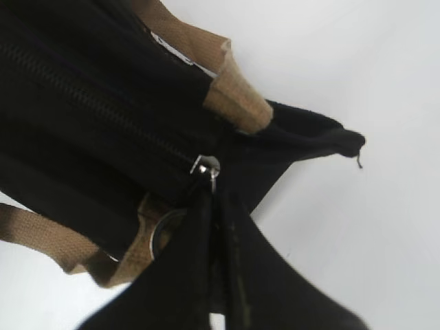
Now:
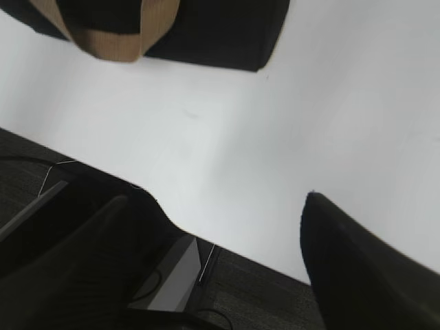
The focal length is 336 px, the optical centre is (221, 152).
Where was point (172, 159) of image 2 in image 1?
out of view
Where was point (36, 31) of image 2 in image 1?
out of view
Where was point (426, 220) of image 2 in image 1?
out of view
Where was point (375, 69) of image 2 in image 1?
out of view
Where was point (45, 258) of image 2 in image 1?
on the gripper
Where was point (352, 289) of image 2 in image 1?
on the gripper
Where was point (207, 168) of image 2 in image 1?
out of view
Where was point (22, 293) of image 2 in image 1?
on the gripper
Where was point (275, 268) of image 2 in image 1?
out of view
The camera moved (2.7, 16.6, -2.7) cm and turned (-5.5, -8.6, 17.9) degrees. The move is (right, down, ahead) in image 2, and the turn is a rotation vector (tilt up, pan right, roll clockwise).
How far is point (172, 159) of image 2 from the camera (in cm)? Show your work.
Same point in image 1: out of view, so can't triangulate
Depth by eye: about 33.9 cm
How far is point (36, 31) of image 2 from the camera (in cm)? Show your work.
Same point in image 1: out of view, so can't triangulate
Depth by eye: about 34.2 cm
